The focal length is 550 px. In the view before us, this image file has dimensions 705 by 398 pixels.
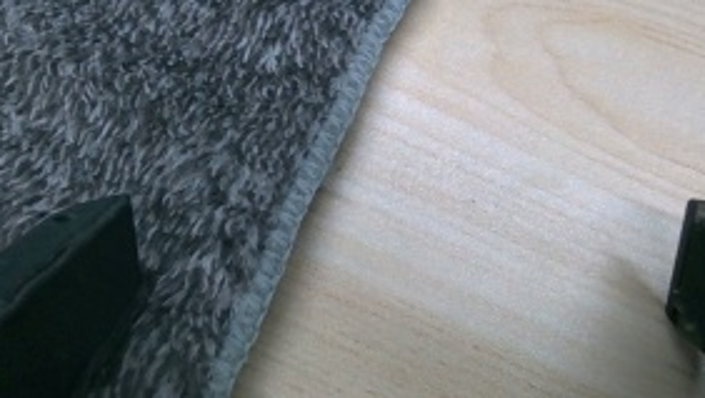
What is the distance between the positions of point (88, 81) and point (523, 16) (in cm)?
9.4

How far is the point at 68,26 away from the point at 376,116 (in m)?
0.065

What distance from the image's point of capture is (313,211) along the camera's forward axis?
0.100m

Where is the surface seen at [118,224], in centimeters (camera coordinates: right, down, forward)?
(-3.4, 0.4, 7.8)

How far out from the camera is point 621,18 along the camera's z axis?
4.86 inches

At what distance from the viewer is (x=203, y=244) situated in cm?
8.7

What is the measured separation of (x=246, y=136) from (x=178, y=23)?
32mm

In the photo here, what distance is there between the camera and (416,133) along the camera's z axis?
0.112 meters

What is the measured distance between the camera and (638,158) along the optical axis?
0.109 m

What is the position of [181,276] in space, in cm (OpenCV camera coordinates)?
(-2.7, 1.2, 8.5)

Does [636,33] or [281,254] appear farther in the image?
[636,33]

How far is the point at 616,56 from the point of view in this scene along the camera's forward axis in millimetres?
120

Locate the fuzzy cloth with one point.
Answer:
(78, 43)

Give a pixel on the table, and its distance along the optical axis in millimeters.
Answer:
(603, 106), 114 millimeters

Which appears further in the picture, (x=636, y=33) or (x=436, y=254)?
(x=636, y=33)

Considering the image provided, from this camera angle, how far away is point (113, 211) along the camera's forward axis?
77 millimetres

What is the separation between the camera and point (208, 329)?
82 millimetres

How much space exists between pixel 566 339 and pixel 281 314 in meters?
0.050

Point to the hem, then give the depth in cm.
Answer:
[326, 143], 9.7 cm

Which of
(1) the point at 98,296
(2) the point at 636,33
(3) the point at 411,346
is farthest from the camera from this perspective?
(2) the point at 636,33
